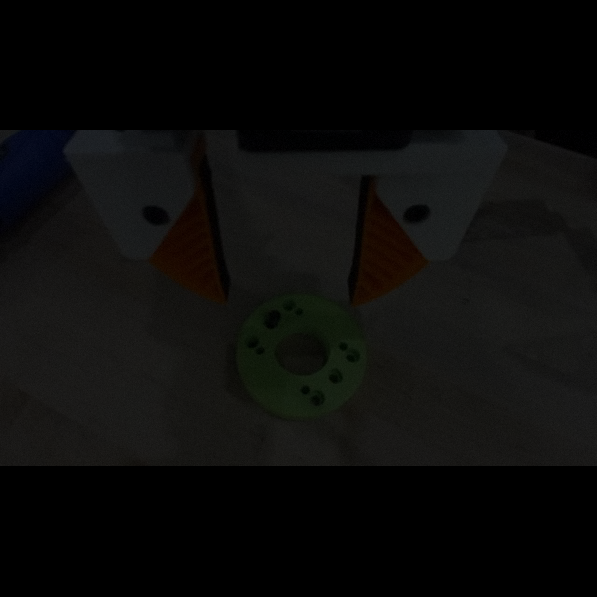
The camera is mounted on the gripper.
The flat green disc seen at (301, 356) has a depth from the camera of 10in.
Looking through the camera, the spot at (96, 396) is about 9in away.
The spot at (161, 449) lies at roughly 8in from the camera.
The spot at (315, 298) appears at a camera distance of 10in.
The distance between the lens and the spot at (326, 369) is 9in.
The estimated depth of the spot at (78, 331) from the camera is 10in.
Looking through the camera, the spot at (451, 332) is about 10in away.
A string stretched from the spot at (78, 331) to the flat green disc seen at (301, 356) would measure 6in.
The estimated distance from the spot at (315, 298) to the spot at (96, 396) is 6in.
